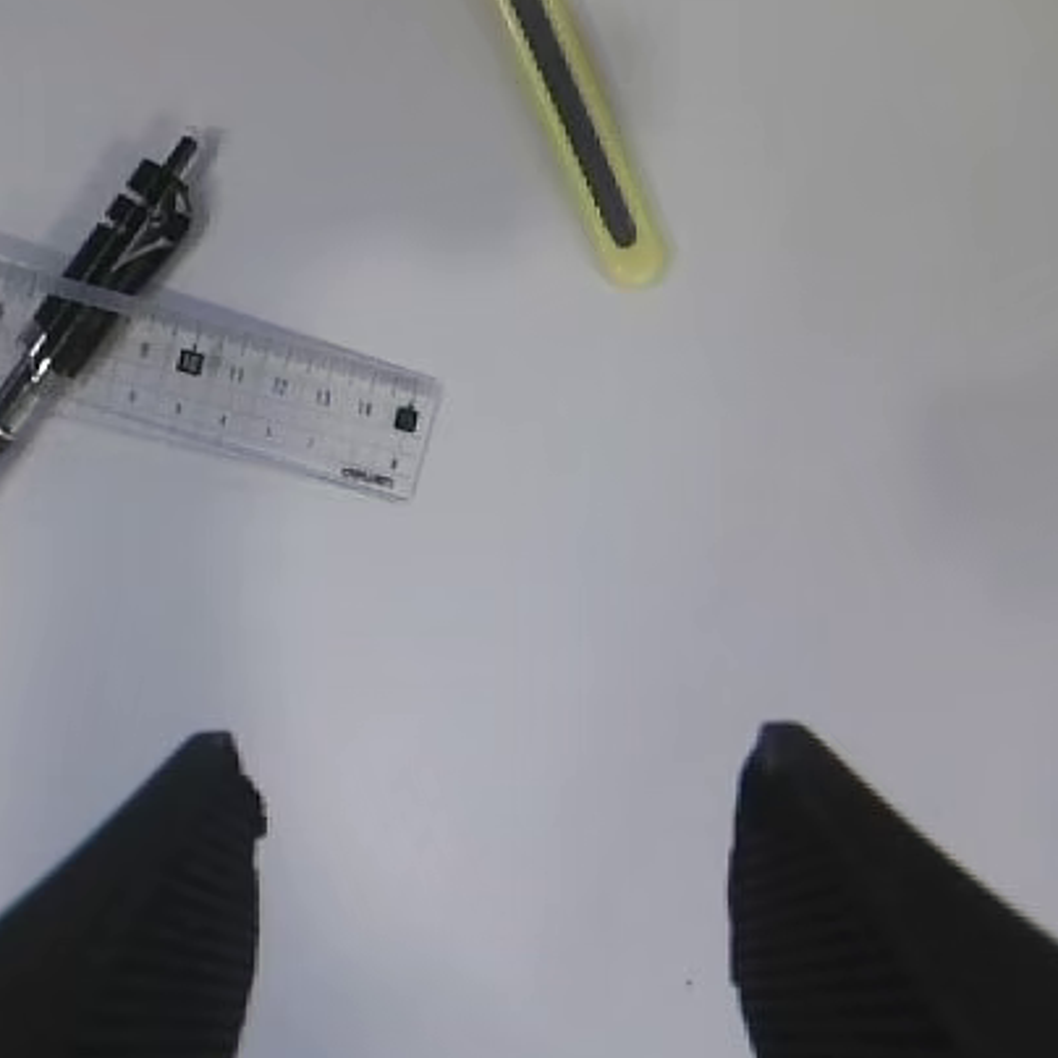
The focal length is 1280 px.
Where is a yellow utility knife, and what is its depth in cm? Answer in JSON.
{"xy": [561, 85], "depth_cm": 28.9}
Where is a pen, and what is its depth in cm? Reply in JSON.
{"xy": [132, 244], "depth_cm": 27.8}
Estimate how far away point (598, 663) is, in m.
0.310
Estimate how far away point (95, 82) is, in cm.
28.2
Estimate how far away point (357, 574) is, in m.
0.300
